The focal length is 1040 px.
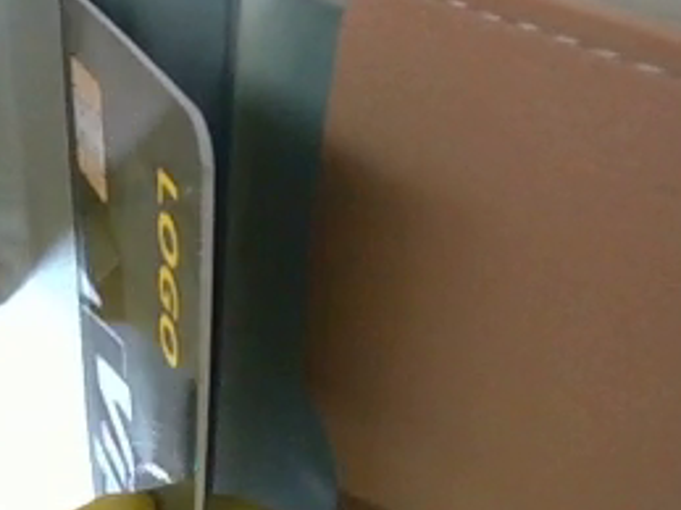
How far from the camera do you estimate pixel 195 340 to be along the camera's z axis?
91mm

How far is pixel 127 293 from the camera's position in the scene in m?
0.102

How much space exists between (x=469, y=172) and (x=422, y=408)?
0.025 meters

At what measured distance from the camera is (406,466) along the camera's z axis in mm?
105

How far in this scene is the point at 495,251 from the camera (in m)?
0.091

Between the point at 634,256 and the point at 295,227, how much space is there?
0.033 m

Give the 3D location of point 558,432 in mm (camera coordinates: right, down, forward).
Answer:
(18, 15, 94)

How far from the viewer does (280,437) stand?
0.114 metres

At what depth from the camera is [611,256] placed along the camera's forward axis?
0.280 ft

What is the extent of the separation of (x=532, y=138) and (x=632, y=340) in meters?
0.018

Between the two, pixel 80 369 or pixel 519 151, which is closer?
pixel 519 151

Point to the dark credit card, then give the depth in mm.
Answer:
(135,311), 101 mm

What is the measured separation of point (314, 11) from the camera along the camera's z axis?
0.307 ft

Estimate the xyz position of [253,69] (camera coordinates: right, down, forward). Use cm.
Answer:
(-0.8, -1.8, 9.9)

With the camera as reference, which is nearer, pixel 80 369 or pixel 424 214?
pixel 424 214

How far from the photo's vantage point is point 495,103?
8.6cm

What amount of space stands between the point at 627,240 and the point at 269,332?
4.0 cm
